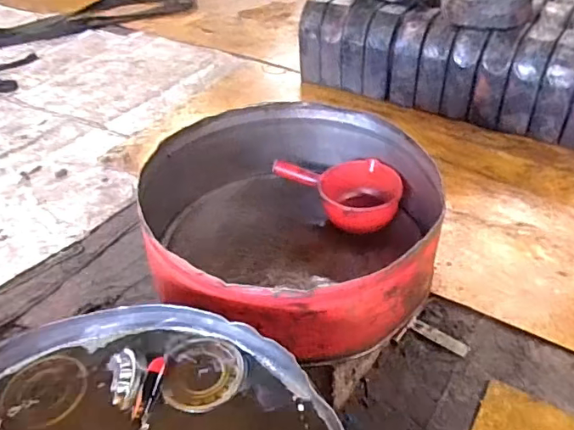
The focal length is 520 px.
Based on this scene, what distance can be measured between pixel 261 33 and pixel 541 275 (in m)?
1.567

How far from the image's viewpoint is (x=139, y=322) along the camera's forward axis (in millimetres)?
749

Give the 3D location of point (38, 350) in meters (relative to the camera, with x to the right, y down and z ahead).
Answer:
(-0.339, 0.186, 0.713)

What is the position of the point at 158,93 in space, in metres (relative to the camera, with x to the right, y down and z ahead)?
(-0.469, -0.442, 1.913)

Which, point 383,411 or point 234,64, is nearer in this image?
point 383,411

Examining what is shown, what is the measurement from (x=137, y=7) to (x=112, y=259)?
160.3 centimetres

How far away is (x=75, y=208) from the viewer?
4.730 feet

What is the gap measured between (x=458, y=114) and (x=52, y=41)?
1696 mm

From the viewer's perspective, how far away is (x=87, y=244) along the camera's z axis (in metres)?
1.329

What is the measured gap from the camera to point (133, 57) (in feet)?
6.842

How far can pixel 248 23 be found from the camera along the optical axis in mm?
2296

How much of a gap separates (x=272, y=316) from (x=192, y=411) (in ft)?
0.574

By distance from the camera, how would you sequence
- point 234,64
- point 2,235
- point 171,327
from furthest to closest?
point 234,64 > point 2,235 > point 171,327

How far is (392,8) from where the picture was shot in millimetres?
1734

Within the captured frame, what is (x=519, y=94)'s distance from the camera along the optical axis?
1.561 meters

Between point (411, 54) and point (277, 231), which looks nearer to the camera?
point (277, 231)

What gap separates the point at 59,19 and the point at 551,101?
207.9 cm

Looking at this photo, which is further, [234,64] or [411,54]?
[234,64]

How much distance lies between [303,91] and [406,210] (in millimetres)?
946

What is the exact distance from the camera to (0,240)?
1.357 metres

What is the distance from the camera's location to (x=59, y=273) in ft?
4.102

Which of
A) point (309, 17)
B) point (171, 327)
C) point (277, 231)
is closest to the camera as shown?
point (171, 327)

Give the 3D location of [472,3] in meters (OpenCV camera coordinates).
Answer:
(0.549, -0.625, 1.541)
